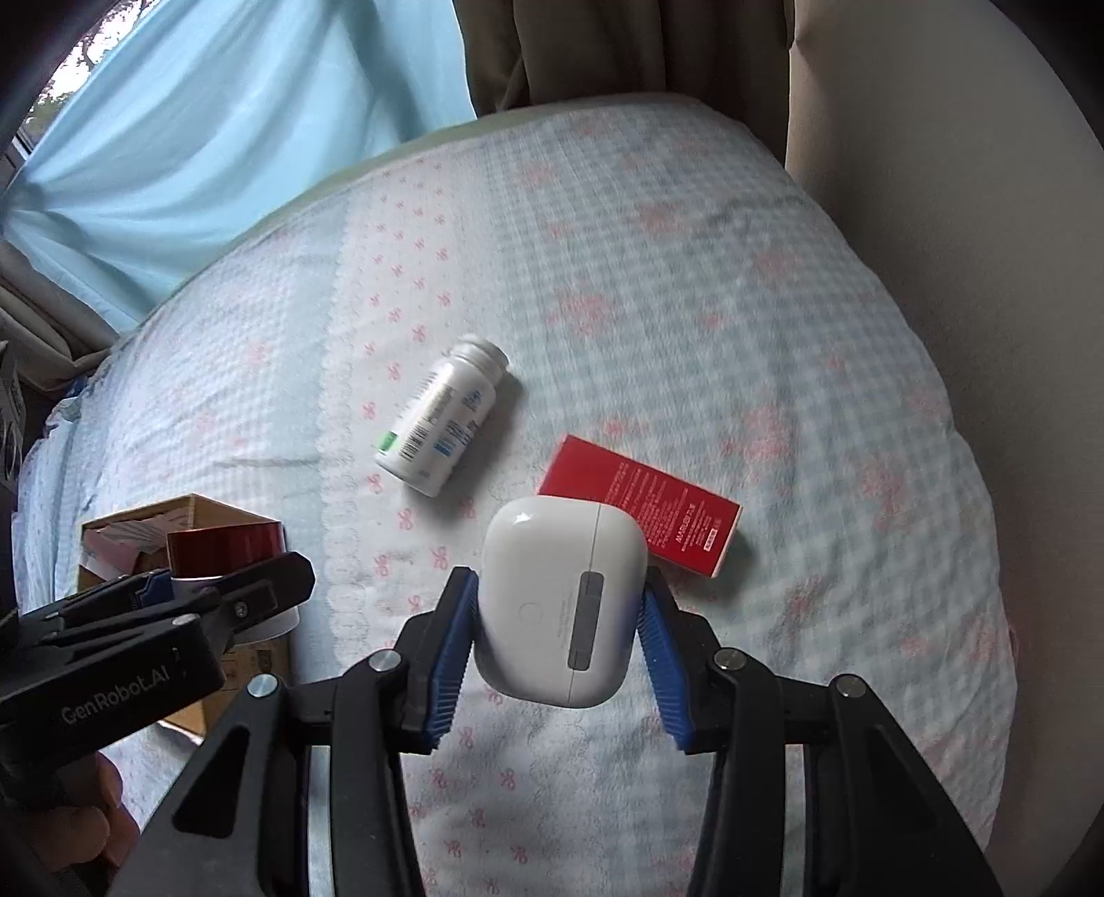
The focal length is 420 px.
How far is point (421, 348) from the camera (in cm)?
31.4
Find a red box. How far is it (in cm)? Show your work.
Location: (688, 524)
Opposite edges: (550, 467), (729, 543)
Span in the image = √((729 - 550)² + (543 - 467)²) = 194 px
Real span ≈ 10.2 cm
Distance = focal length × real span / span in the image = 420 × 10.2 / 194 = 22.1 cm
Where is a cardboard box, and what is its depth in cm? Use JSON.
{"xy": [224, 515], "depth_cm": 23.0}
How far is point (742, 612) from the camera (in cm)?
21.3
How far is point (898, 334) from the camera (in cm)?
24.7
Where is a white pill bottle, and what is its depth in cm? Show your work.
Location: (439, 421)
Opposite edges: (417, 392), (477, 430)
Span in the image = √((477 - 417)² + (430 - 392)²) = 71 px
Real span ≈ 4.5 cm
Distance = focal length × real span / span in the image = 420 × 4.5 / 71 = 26.6 cm
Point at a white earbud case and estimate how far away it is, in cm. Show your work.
Location: (561, 577)
Opposite edges: (478, 590), (638, 613)
Span in the image = √((638 - 478)² + (613 - 590)²) = 162 px
Real span ≈ 3.9 cm
Distance = focal length × real span / span in the image = 420 × 3.9 / 162 = 10.1 cm
